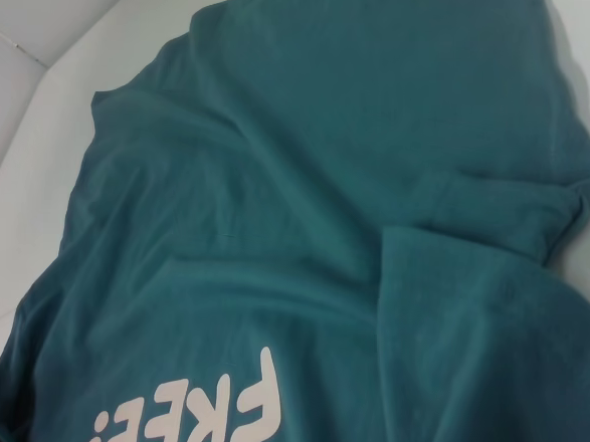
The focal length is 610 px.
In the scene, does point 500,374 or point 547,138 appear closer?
point 500,374

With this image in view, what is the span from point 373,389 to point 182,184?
28.2 centimetres

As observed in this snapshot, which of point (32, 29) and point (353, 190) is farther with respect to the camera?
point (32, 29)

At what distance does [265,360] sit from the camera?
0.310 m

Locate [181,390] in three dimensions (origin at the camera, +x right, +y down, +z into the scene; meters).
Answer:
(-0.065, 0.097, 0.352)

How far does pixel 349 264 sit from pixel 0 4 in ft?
3.182

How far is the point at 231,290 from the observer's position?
361 mm

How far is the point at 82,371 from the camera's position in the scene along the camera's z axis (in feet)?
1.453

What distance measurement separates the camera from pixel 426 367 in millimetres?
220

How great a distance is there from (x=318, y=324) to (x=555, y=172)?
12.8 cm

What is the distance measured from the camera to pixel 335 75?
1.334ft

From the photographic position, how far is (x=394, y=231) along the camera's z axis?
0.859 ft

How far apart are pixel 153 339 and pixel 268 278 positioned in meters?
0.111

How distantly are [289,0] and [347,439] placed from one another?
373 mm

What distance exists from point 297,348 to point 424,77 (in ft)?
0.538

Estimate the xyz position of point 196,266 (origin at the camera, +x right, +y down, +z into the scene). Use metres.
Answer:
(-0.064, 0.030, 0.398)

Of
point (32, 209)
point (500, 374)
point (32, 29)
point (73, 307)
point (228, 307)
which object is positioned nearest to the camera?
point (500, 374)

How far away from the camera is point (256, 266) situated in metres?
0.349

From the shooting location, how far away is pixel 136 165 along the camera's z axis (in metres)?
0.571

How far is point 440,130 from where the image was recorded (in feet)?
1.008

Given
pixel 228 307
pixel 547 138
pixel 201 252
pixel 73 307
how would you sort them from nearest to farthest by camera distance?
pixel 547 138 → pixel 228 307 → pixel 201 252 → pixel 73 307

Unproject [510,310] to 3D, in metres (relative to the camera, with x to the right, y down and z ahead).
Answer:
(0.073, 0.031, 0.207)

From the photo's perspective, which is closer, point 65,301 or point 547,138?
point 547,138
